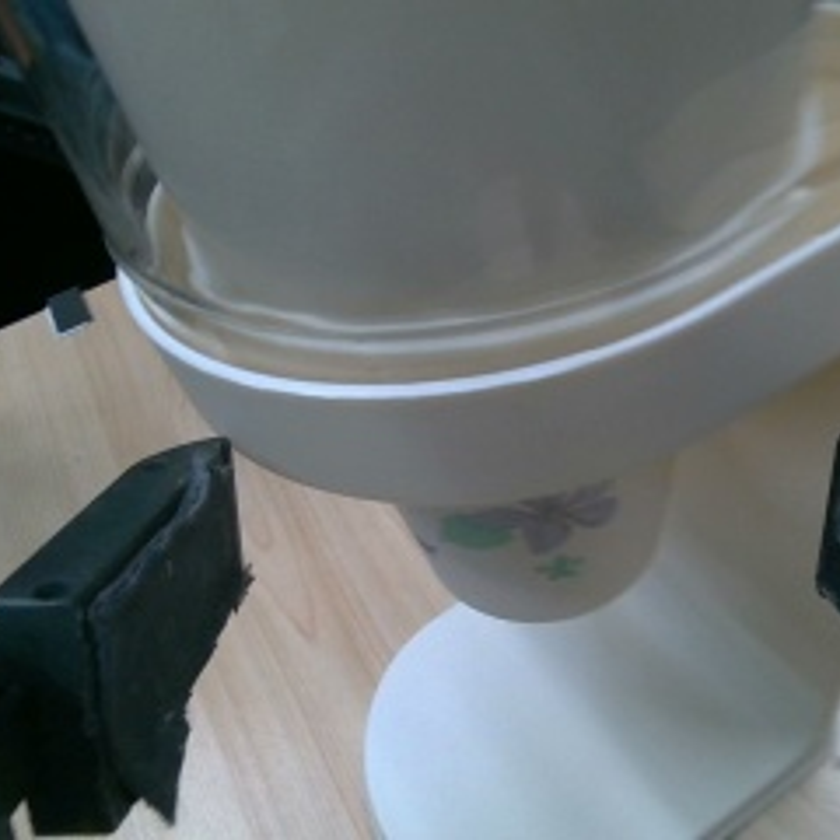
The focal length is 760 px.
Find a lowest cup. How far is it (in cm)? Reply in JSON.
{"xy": [533, 554], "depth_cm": 12.8}
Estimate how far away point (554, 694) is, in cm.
23.0
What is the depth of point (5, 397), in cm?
41.0
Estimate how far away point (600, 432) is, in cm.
7.9
